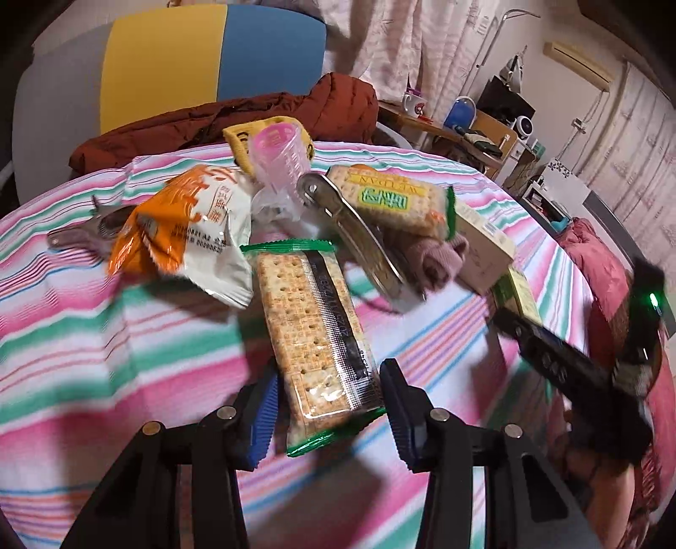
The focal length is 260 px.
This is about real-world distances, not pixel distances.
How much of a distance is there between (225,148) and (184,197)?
0.229 m

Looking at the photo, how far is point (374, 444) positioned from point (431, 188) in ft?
0.557

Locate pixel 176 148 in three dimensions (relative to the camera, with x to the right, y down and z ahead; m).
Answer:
(-0.403, -0.382, 0.506)

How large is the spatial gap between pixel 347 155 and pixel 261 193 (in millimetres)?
266

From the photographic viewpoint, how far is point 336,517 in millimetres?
83

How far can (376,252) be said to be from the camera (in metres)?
0.151

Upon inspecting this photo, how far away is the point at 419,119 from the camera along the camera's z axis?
2.725 ft

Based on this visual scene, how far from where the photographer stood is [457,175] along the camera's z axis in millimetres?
483

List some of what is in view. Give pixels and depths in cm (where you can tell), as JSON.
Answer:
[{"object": "striped worktop", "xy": [106, 359]}, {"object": "orange snack bag", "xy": [186, 228], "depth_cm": 10.3}, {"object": "cracker packet", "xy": [315, 338], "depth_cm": 11.1}, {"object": "metal opener", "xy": [359, 245], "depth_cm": 15.5}]

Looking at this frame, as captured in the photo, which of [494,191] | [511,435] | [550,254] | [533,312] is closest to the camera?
[511,435]

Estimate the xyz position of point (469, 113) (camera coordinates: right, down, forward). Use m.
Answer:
(1.031, -1.370, 1.397)

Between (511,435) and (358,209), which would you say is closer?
(511,435)

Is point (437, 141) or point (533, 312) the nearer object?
point (533, 312)

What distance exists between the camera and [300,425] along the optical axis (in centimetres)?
9.1

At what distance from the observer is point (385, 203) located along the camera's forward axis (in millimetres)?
164

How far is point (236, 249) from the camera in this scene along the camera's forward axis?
0.113 meters

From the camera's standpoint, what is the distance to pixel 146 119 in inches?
18.37

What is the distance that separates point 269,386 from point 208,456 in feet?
0.129
